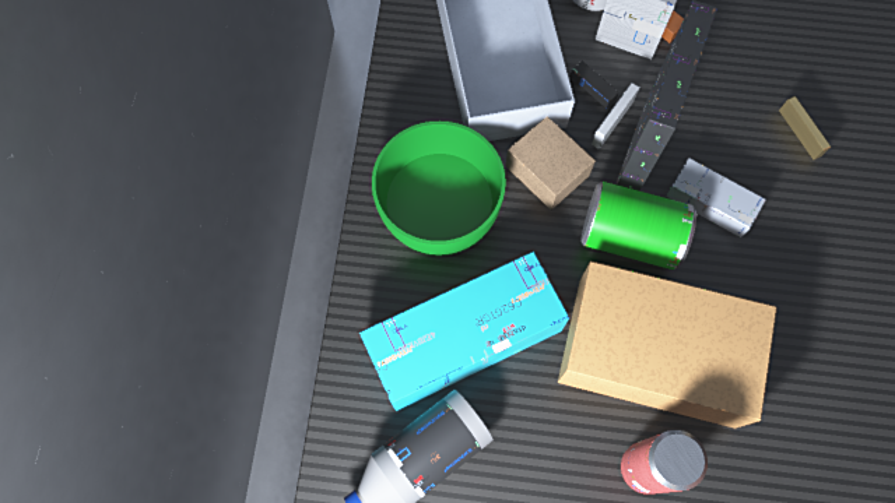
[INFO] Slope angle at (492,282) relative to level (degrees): 0
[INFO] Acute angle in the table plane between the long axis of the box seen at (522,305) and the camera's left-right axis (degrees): 26
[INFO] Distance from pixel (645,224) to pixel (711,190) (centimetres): 11.1
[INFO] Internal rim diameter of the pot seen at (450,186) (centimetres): 13.9
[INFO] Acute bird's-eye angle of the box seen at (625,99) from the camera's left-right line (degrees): 54
